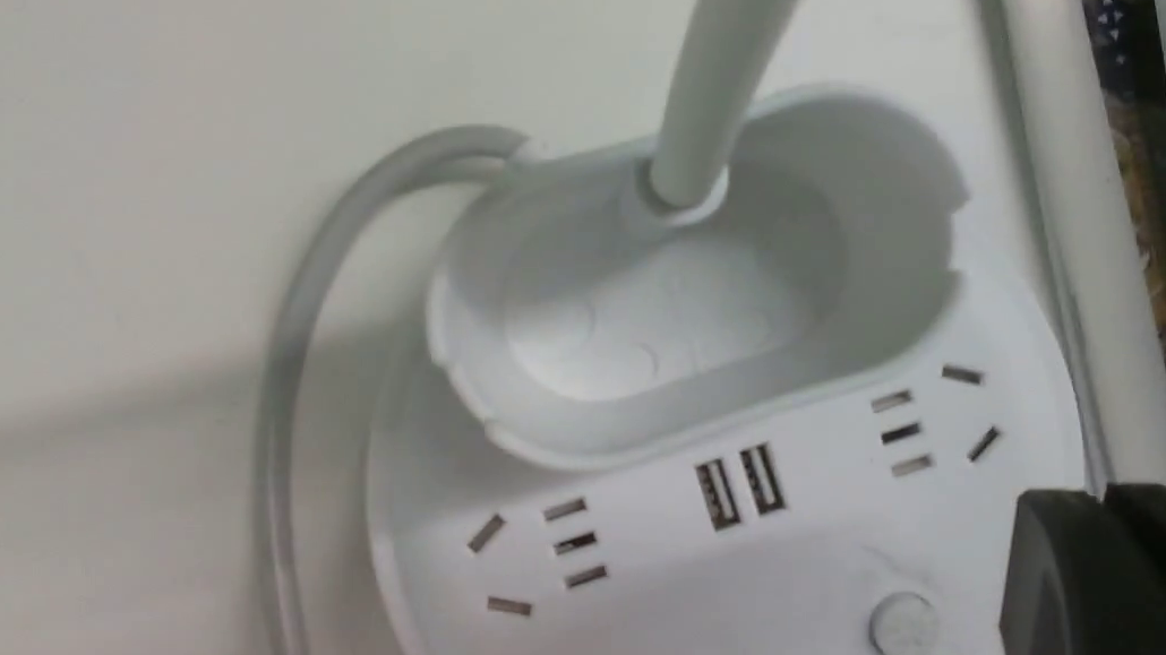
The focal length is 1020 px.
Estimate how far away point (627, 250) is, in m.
0.18
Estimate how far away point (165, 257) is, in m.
0.20
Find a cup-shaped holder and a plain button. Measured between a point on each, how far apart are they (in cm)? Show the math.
Cup-shaped holder: pixel (680, 285), depth: about 18.6 cm
Plain button: pixel (902, 623), depth: about 19.1 cm
Difference across the image: about 7.5 cm
Depth difference = 19.1 - 18.6 = 0.5 cm
Distance = sqrt(difference across the image^2 + depth difference^2) = sqrt(7.5^2 + 0.5^2) = 7.5 cm
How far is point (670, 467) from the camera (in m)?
0.18
